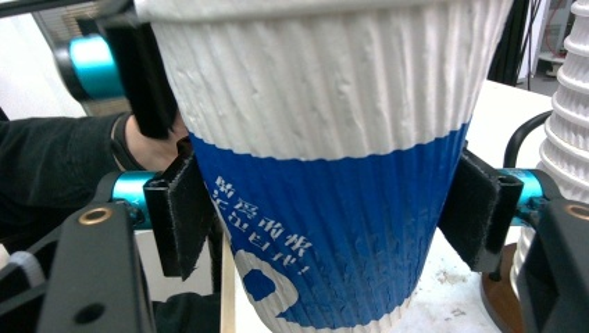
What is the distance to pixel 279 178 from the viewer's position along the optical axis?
0.216 ft

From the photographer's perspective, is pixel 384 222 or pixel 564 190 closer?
pixel 384 222

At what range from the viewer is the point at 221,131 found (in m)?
0.06

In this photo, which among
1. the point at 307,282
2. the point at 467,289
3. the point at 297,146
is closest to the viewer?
the point at 297,146

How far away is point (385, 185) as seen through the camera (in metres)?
0.07

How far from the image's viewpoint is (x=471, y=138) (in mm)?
428

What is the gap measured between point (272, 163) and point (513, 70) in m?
1.51

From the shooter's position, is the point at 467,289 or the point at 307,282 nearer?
the point at 307,282

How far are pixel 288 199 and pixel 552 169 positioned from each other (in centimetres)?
16.2

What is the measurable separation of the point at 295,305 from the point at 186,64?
0.234 feet

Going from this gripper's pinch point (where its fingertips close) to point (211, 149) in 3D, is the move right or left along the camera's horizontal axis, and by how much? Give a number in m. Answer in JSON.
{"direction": "left", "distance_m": 0.028}

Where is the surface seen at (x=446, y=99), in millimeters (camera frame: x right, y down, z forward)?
(30, -13, 60)

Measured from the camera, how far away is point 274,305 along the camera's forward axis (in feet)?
0.30

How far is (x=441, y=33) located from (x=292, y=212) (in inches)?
1.83

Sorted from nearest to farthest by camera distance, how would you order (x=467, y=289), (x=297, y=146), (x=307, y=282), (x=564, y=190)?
(x=297, y=146), (x=307, y=282), (x=564, y=190), (x=467, y=289)

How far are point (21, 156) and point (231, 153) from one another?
14.07 inches

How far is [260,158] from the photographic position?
0.06 m

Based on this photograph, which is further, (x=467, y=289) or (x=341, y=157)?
(x=467, y=289)

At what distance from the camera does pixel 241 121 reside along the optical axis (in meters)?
0.06

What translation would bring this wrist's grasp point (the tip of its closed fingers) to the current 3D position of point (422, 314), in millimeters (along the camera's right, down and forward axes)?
(85, 101, 106)

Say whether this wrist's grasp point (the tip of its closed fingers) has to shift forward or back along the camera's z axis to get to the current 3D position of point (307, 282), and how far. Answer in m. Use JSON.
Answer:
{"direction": "back", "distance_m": 0.030}

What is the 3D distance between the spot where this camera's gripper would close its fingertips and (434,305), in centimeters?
17.4

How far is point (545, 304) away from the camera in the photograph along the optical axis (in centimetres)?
6.5

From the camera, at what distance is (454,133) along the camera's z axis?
68 mm

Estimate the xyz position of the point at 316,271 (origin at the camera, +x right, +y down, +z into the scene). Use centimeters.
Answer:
(0.6, 2.8, 7.9)

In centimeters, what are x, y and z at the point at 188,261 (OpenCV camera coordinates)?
(-3.1, 2.8, 8.8)

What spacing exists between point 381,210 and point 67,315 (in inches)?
2.39
